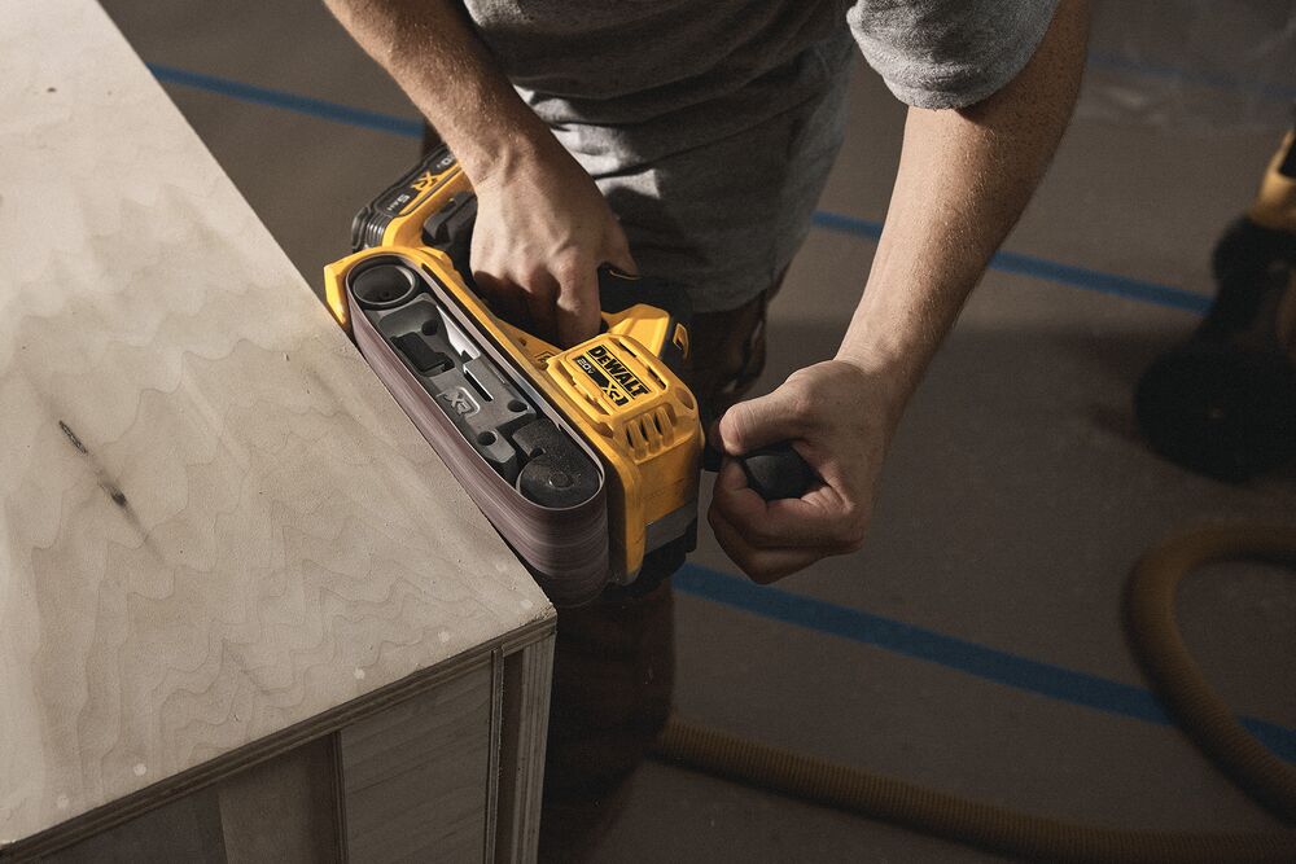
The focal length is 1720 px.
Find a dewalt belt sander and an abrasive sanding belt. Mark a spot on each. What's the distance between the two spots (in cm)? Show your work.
Dewalt belt sander: at (538, 397), depth ~ 105.0 cm
Abrasive sanding belt: at (511, 513), depth ~ 100.1 cm
Gap across the image ~ 7.0 cm
Depth gap = 105.0 - 100.1 = 4.9 cm
Distance = sqrt(gap across the image**2 + depth gap**2) = sqrt(7.0**2 + 4.9**2) = 8.5 cm
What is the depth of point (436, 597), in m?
0.958
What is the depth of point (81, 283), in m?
1.101
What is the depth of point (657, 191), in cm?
131.2
